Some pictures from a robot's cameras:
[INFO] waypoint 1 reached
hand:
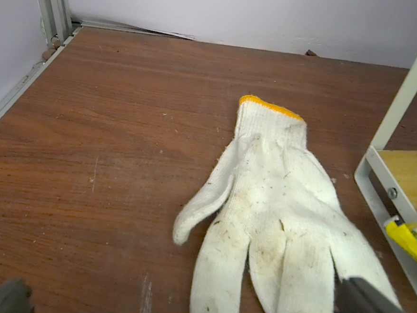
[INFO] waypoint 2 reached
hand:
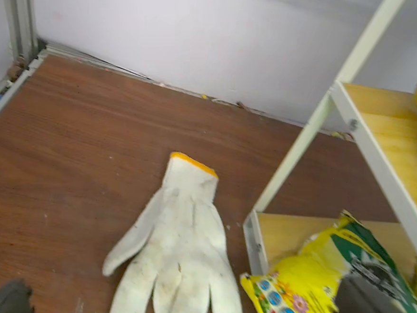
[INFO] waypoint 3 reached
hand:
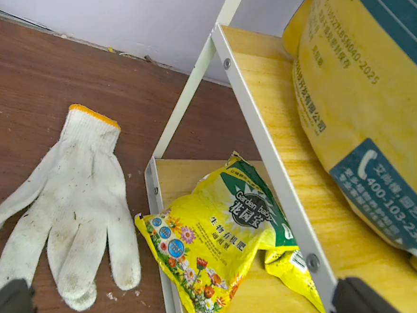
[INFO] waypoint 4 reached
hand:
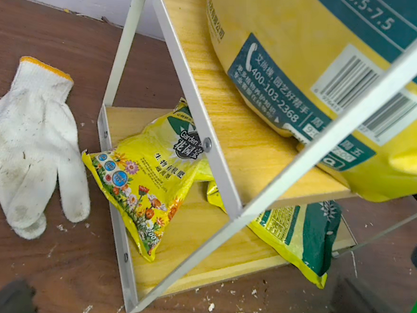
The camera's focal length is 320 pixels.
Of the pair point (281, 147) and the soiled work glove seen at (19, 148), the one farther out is the soiled work glove seen at (19, 148).
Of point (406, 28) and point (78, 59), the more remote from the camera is point (78, 59).
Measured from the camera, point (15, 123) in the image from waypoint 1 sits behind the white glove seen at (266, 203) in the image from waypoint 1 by 2.0 in.
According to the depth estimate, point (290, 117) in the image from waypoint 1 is 12.1 in from the camera.
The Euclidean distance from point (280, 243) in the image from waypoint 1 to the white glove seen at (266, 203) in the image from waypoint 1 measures 1.1 in.
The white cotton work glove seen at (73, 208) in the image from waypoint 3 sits 12.1 in from the camera.
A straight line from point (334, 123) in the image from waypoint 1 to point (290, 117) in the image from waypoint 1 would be 2.3 in long.
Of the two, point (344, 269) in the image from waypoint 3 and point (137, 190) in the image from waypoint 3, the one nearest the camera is point (344, 269) in the image from waypoint 3.
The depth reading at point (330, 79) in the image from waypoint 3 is 6.4 in.
